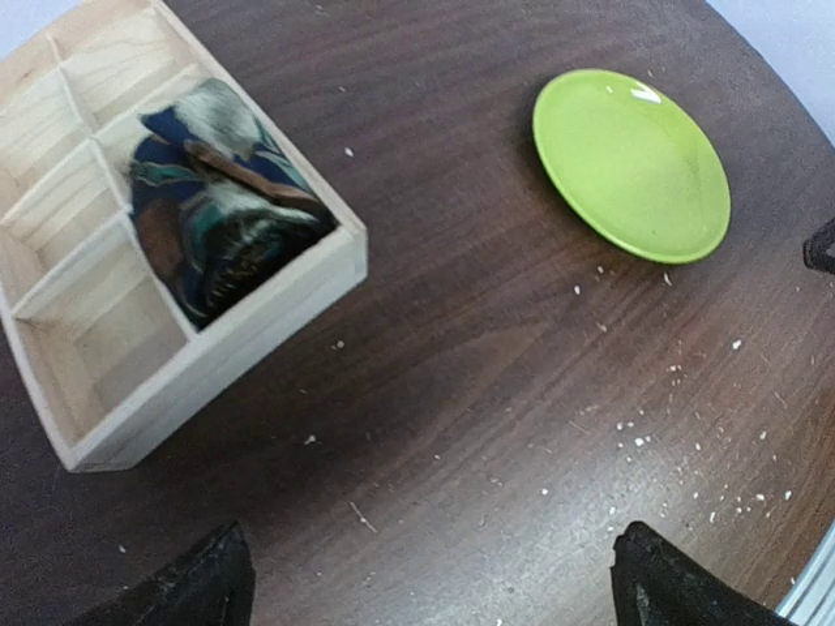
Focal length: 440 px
Is the horizontal gap from the fabric @ [227, 211] to the right edge bigger than half the image width? Answer: Yes.
If the centre marker had to be moved to sit on the green plate @ [628, 157], should the marker go right or left? Answer: Right.
